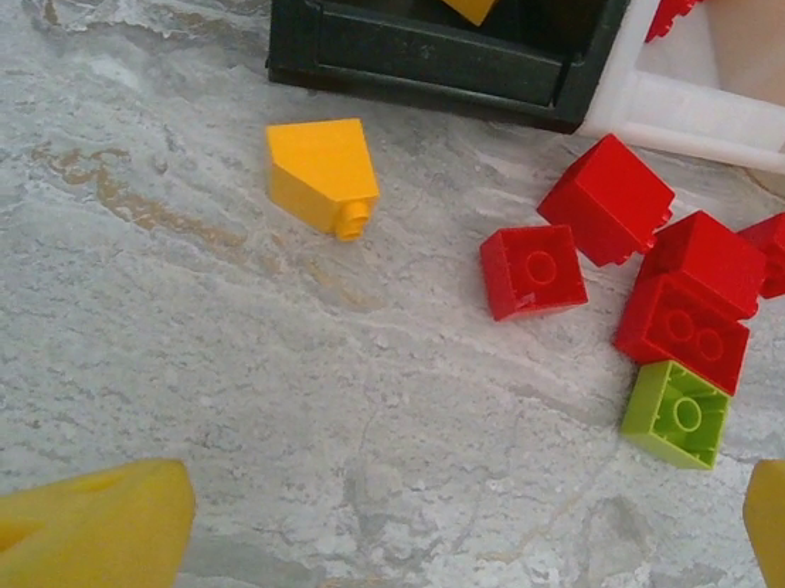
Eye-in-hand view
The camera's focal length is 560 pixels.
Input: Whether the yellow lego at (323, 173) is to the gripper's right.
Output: no
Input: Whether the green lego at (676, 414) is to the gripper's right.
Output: yes
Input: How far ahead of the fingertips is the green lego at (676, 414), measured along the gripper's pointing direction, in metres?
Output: 0.102 metres
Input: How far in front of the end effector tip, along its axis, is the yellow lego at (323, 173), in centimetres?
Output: 10.8 centimetres
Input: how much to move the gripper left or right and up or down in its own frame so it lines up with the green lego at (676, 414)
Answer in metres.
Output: right 0.081 metres / down 0.066 metres
